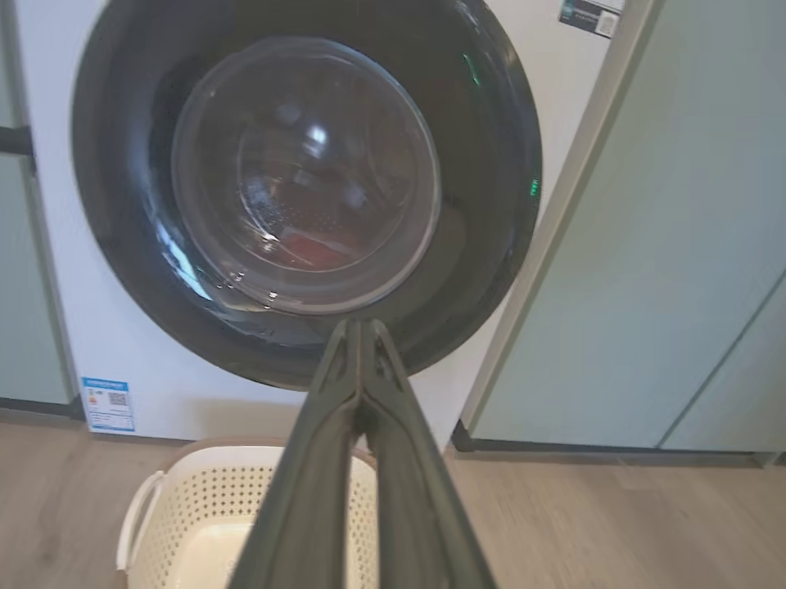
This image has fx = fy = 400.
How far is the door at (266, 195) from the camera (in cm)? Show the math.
Real size: about 49.5 cm
Opposite edges: (81, 195), (538, 195)
Apparent size = 538 - 81 = 457 px
Depth = focal length * real size / apparent size = 400 * 49.5 / 457 = 43.3 cm
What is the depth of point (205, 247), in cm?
52.1
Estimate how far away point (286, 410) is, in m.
0.658
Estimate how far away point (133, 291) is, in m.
0.498
